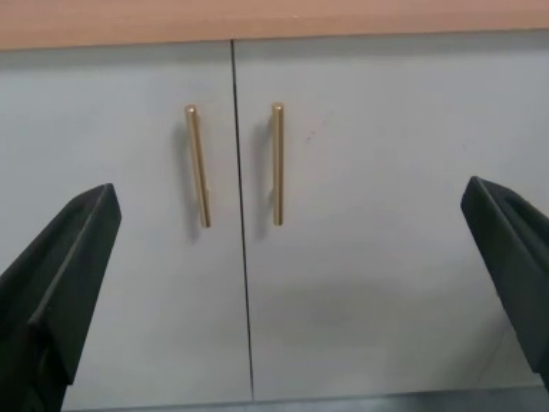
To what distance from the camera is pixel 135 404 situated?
0.722 m

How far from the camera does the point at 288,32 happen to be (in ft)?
1.168

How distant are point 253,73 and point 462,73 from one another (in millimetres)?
176

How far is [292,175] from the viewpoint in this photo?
0.453m

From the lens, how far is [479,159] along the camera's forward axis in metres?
0.463

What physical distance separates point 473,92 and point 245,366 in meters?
0.476

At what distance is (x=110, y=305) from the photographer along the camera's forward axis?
558 mm

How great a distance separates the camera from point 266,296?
571 mm

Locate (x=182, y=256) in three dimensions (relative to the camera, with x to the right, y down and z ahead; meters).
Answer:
(-0.103, 0.056, 0.511)

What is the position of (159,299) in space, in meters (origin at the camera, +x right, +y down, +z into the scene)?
(-0.141, 0.113, 0.556)

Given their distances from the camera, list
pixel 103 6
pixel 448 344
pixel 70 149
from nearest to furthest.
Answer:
1. pixel 103 6
2. pixel 70 149
3. pixel 448 344

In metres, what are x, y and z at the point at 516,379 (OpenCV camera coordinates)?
(0.401, 0.289, 0.774)

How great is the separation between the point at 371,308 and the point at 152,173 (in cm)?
33.7

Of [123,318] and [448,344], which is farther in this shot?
[448,344]

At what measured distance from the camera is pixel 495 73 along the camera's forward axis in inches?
15.82

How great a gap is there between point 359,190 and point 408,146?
0.211ft

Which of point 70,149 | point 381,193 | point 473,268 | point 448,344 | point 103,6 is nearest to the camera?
point 103,6

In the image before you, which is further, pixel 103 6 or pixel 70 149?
pixel 70 149

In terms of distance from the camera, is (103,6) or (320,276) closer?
(103,6)

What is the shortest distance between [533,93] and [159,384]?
1.996 feet

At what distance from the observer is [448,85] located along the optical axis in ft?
1.330

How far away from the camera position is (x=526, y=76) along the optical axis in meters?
0.407

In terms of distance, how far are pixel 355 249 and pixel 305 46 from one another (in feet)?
0.810
